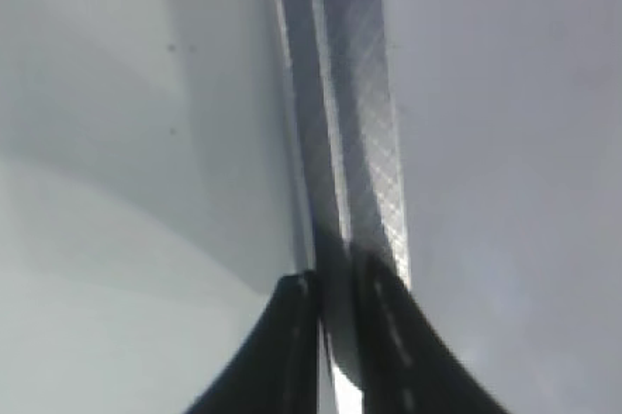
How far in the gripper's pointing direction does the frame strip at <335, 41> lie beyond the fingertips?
0.3 in
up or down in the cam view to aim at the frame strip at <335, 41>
Up
